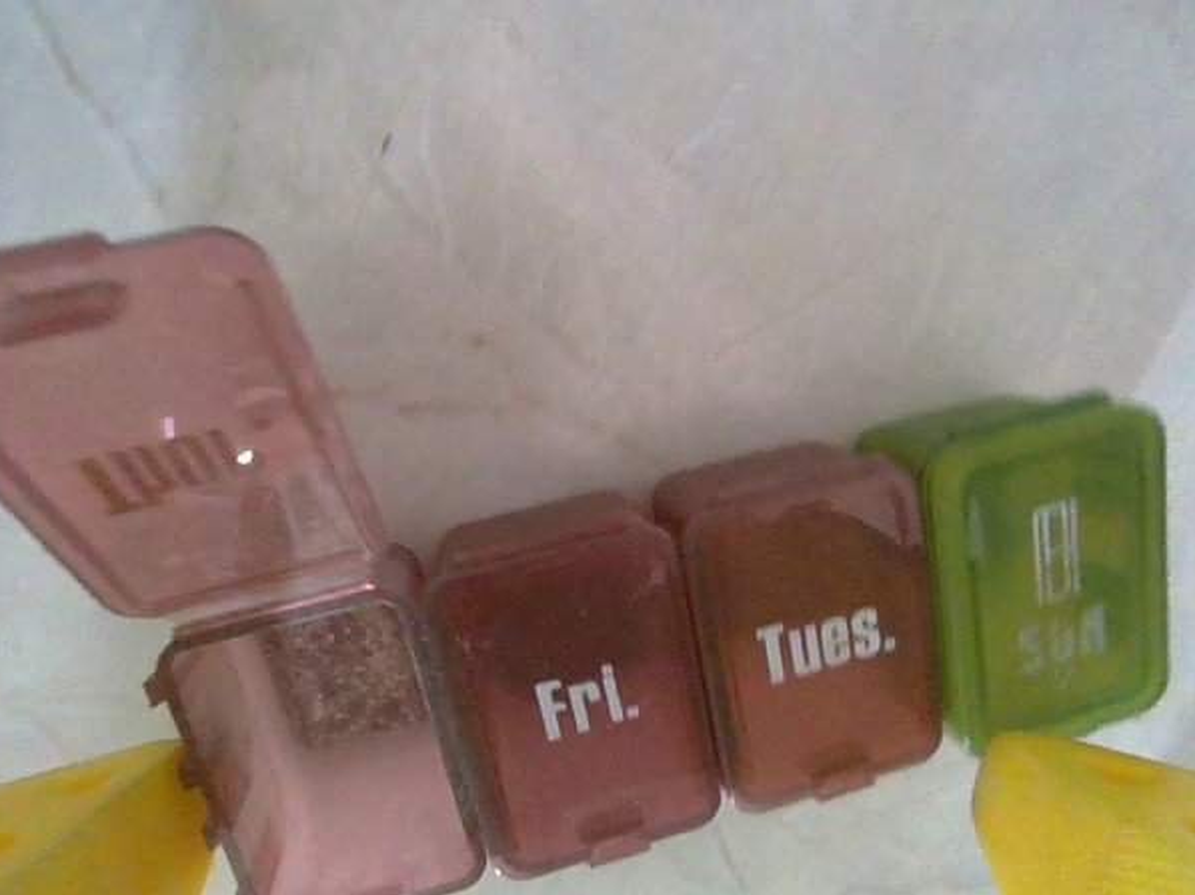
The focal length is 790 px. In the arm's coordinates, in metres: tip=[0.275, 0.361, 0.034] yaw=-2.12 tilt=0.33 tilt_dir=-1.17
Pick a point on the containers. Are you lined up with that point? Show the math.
Containers: at (613, 681)
Going straight down, the gripper lands at: (593, 780)
Offset right in the picture ≈ 0.001 m
Offset up in the picture ≈ 0.014 m
Picture right, in the arm's axes = (cos(yaw), sin(yaw)) = (cos(-2.12), sin(-2.12)) = (-0.522, -0.853)
Picture up, in the arm's axes = (-sin(yaw), cos(yaw)) = (0.853, -0.522)
Move = offset right × picture right + offset up × picture up = 0.001 × (-0.522, -0.853) + 0.014 × (0.853, -0.522) = (0.011, -0.008) m
Goal = tip + move = (0.275, 0.361) + (0.011, -0.008) = (0.286, 0.353) m
Distance to move = √(0.011² + (-0.008)²) = 0.014 m
Lined up (within 0.02 m)? 0.014 < 0.02, so yes
